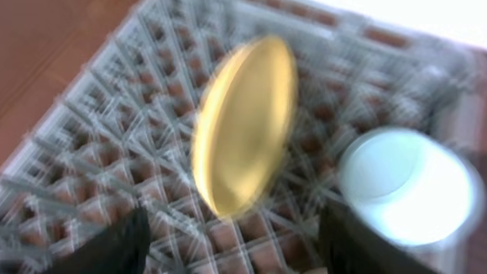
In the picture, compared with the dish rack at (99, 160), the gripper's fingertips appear lower.
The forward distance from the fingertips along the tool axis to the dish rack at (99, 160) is 24.0 centimetres.
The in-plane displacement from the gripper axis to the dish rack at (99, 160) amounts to 17.8 centimetres left and 13.8 centimetres down.
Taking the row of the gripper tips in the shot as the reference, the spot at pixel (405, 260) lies below it.
